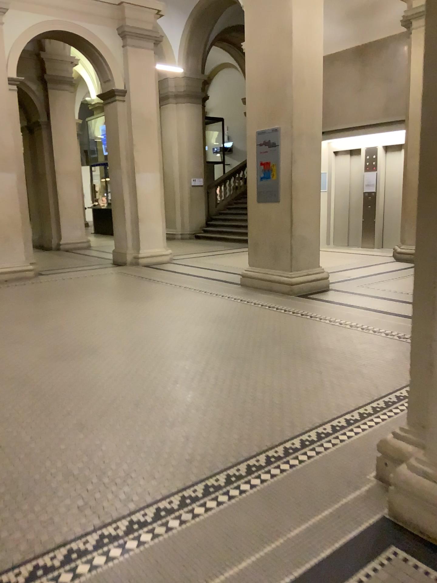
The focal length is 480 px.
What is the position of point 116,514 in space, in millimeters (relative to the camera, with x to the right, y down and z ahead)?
(-412, 933, 1970)

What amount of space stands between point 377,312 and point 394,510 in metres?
3.27

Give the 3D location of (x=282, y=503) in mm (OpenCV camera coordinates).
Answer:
(269, 907, 2016)

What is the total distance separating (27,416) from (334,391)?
1.90 meters

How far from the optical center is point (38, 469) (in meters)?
2.31

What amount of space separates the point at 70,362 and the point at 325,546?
102 inches

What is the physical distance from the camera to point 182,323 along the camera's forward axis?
15.9 ft

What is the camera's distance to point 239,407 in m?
2.93

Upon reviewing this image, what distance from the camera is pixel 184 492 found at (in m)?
2.11

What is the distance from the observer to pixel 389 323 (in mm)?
4559

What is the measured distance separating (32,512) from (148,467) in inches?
21.1

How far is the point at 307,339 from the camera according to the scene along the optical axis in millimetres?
4223

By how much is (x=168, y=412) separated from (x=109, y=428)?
365 millimetres

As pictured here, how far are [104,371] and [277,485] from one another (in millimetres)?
1833

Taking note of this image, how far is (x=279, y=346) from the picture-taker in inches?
160

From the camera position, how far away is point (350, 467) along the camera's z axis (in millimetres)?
2258

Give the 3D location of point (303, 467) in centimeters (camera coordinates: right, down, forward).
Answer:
(40, 85, 228)

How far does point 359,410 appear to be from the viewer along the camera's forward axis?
112 inches
